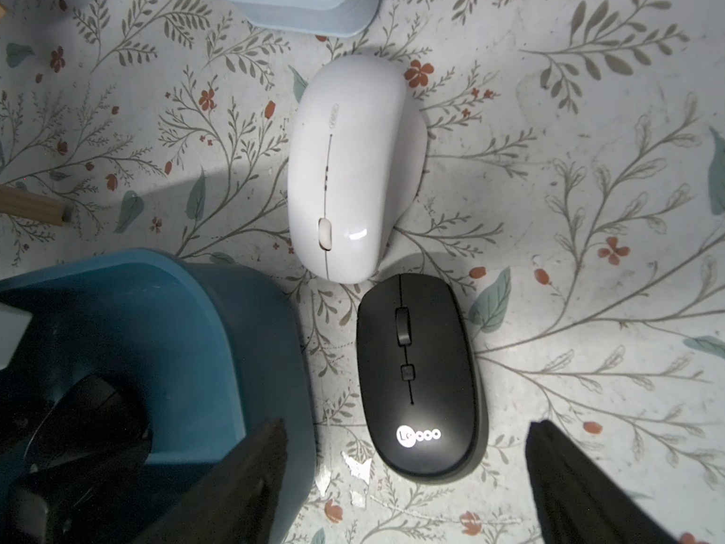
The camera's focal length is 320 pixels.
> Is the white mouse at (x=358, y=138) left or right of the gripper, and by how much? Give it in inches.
left: 1 in
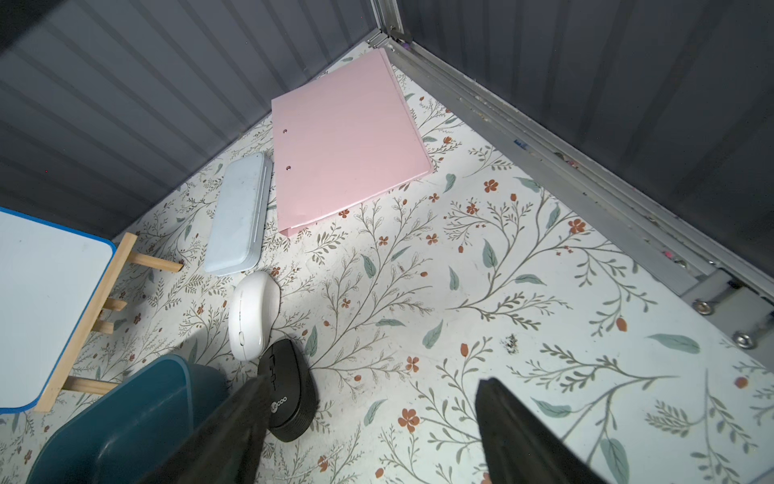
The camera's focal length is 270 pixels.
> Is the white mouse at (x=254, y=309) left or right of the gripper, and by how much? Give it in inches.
left: 6 in
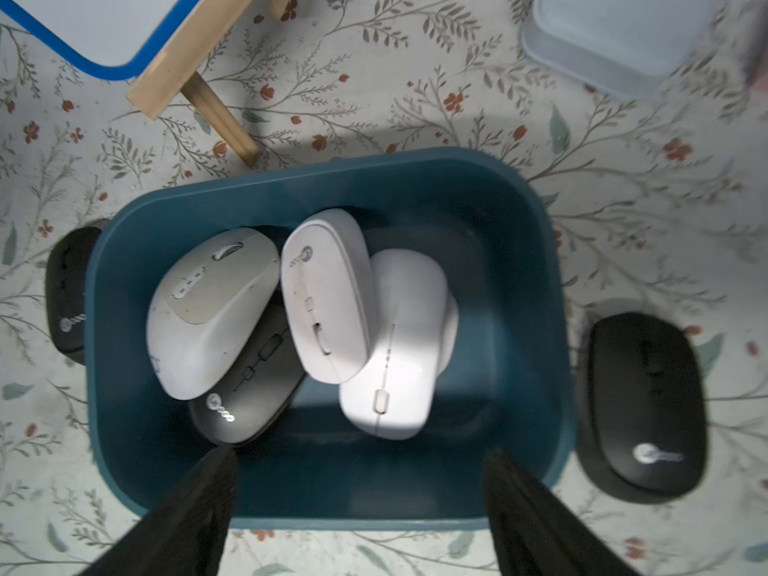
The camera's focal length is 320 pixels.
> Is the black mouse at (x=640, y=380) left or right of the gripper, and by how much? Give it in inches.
right: 6 in
